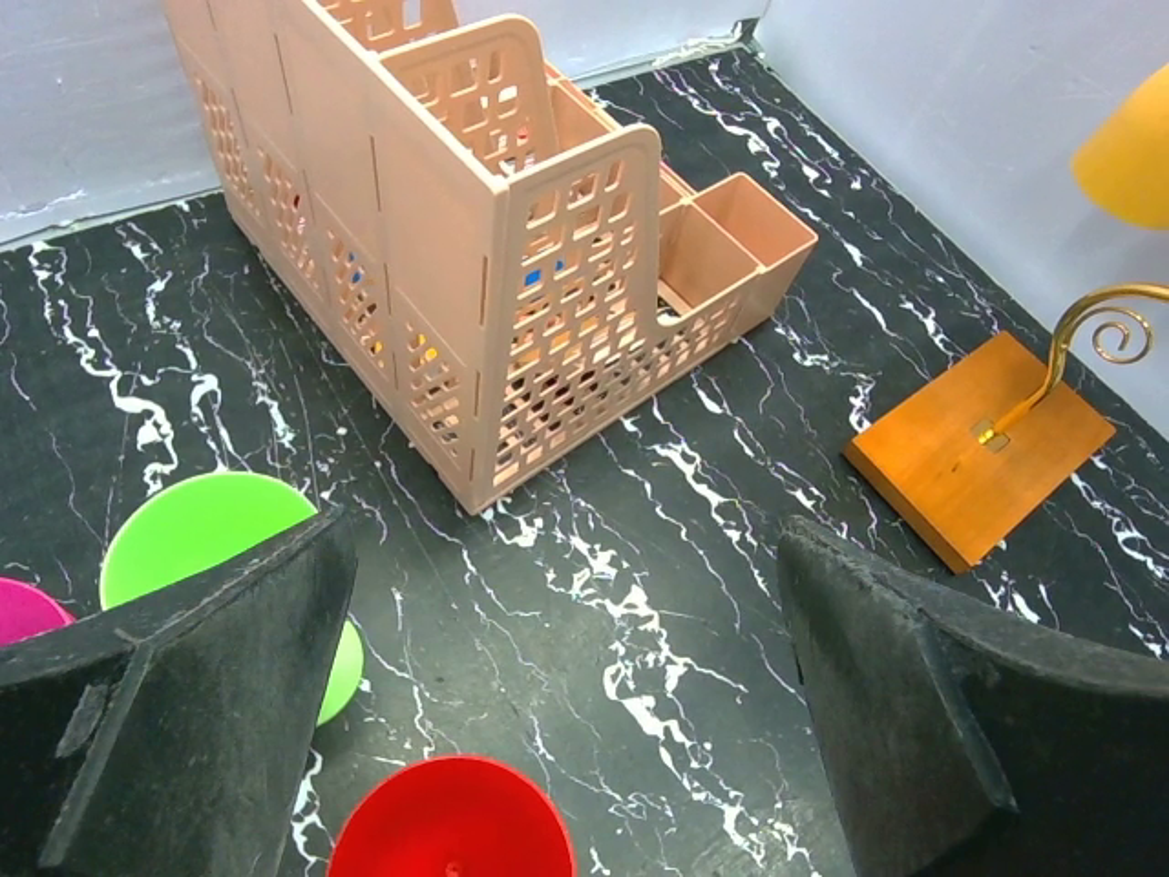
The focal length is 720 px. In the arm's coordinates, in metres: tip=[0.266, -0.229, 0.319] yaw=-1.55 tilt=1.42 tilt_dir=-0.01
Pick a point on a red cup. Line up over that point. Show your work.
Red cup: pixel (448, 823)
Going straight down, the gripper lands at: (475, 752)
Gap right in the image: about -0.014 m
Gap up in the image: about -0.042 m
Image right, in the arm's axes = (cos(yaw), sin(yaw)) = (cos(-1.55), sin(-1.55)) = (0.021, -1.000)
Image up, in the arm's axes = (-sin(yaw), cos(yaw)) = (1.000, 0.021)
Move = gap right * image right + gap up * image up = -0.014 * (0.021, -1.000) + (-0.042) * (1.000, 0.021) = (-0.042, 0.013) m
Target = tip + move = (0.266, -0.229) + (-0.042, 0.013) = (0.224, -0.216) m
Length of the move = sqrt((-0.042)^2 + 0.013^2) = 0.044 m
Lined up to begin with (within 0.02 m)? 0.044 >= 0.02, so no
